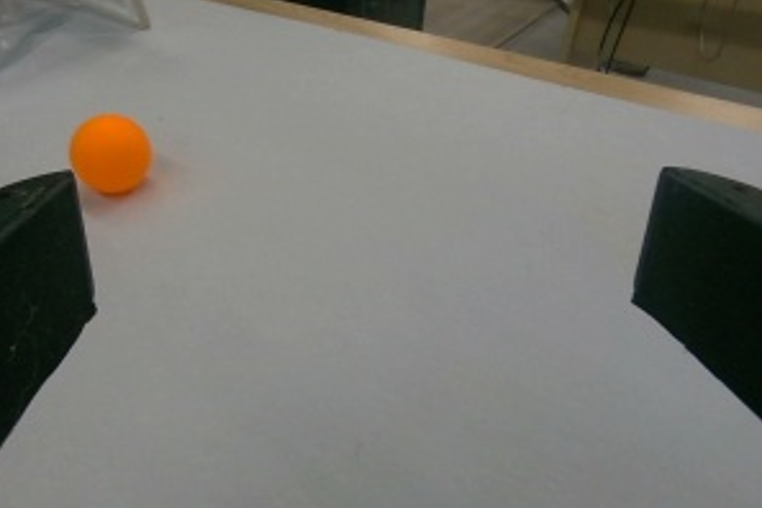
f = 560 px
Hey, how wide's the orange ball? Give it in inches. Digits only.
1.4
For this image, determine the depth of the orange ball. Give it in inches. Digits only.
10.7
